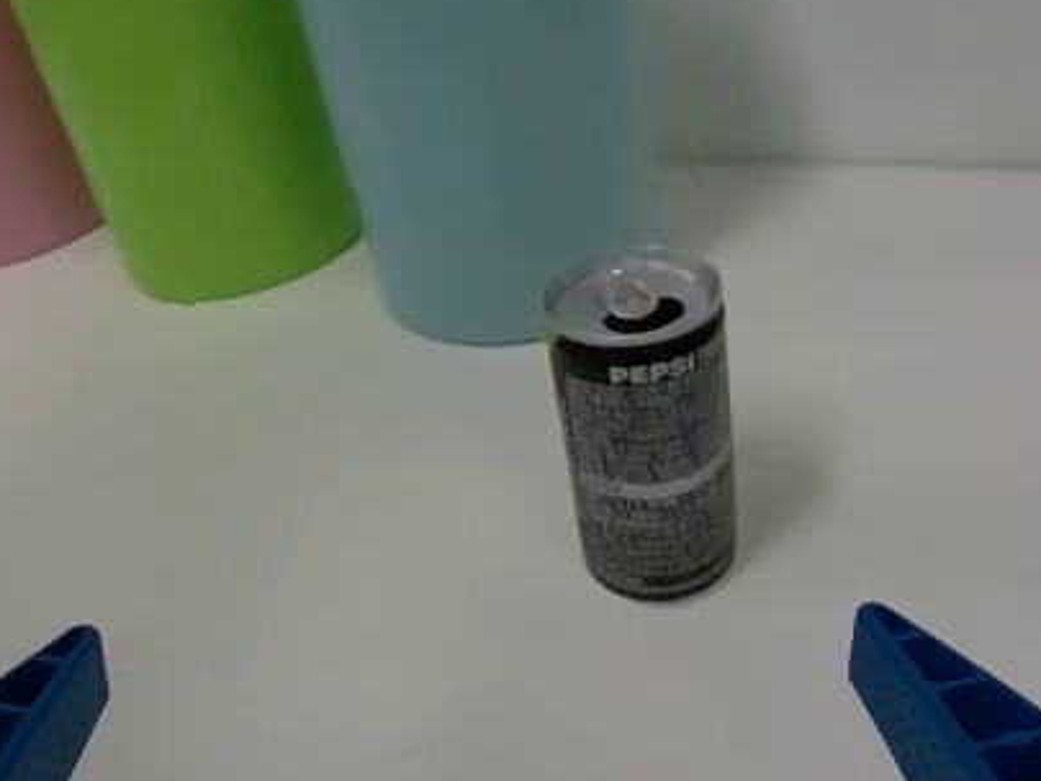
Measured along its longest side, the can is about 11.0 cm.
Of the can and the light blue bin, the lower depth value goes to the can.
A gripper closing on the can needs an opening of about 4.9 cm.
